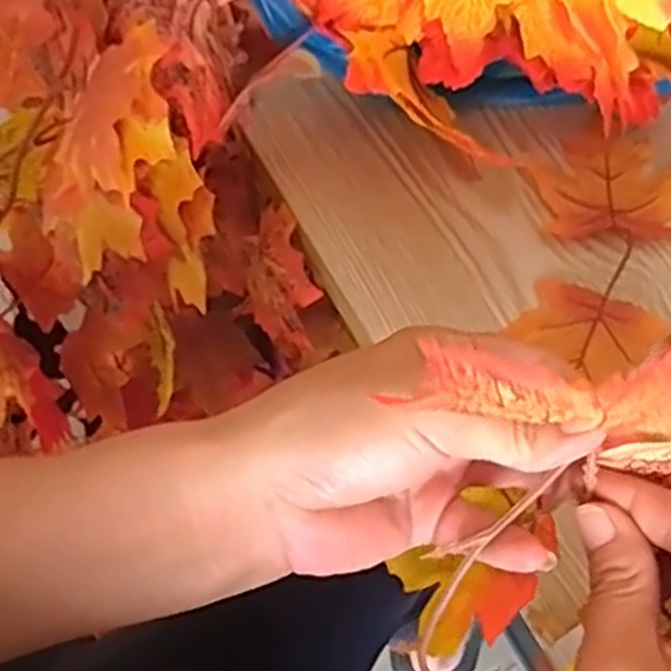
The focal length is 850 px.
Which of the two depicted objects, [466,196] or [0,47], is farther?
[466,196]

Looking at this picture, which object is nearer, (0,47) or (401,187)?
(0,47)

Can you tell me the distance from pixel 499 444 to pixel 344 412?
46 millimetres

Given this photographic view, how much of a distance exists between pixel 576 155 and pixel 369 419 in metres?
0.27

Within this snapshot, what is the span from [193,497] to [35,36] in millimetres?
247

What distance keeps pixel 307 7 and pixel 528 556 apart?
0.30m

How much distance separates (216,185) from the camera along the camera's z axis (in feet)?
1.69

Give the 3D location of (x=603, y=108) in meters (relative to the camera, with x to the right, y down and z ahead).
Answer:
(0.134, -0.111, 0.423)

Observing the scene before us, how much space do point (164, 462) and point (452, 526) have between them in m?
0.10

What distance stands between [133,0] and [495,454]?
0.28 meters

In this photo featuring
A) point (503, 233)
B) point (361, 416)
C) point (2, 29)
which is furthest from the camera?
point (503, 233)

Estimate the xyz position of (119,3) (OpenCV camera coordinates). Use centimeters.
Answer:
(-9.6, -14.8, 40.3)

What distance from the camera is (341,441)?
23.7cm

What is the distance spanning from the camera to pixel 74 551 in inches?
10.39

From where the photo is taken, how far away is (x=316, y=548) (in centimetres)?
25.4

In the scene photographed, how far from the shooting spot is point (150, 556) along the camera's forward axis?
0.26 metres

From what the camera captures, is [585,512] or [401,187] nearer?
[585,512]

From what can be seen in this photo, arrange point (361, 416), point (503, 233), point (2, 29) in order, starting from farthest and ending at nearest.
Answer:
point (503, 233)
point (2, 29)
point (361, 416)

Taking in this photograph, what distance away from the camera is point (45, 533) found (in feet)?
0.86

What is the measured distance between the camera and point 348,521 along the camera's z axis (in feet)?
0.84

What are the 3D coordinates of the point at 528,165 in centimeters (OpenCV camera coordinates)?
(10.1, -8.7, 44.2)

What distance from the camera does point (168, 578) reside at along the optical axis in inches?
10.27

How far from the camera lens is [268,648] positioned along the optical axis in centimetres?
49.1
